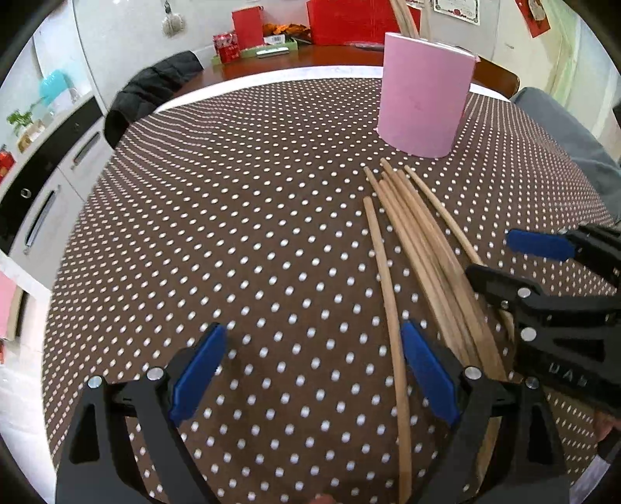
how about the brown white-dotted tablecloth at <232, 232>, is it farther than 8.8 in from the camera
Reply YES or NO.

NO

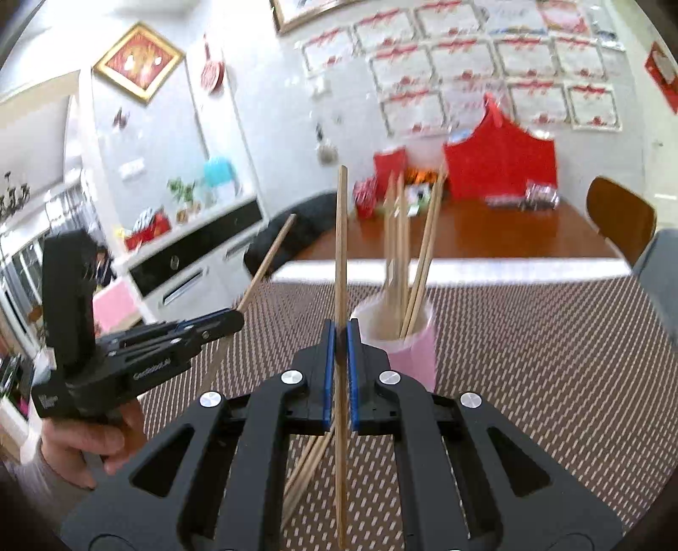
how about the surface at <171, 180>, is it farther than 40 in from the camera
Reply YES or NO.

YES

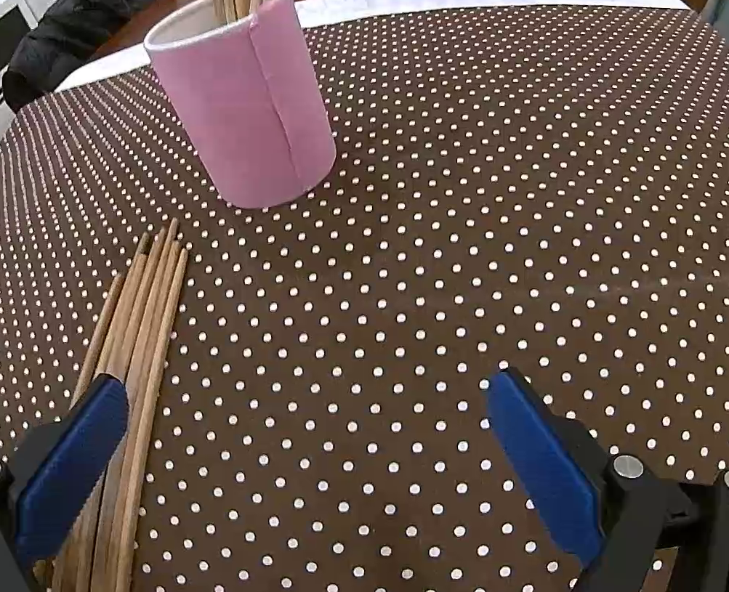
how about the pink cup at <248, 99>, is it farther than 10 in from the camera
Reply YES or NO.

NO

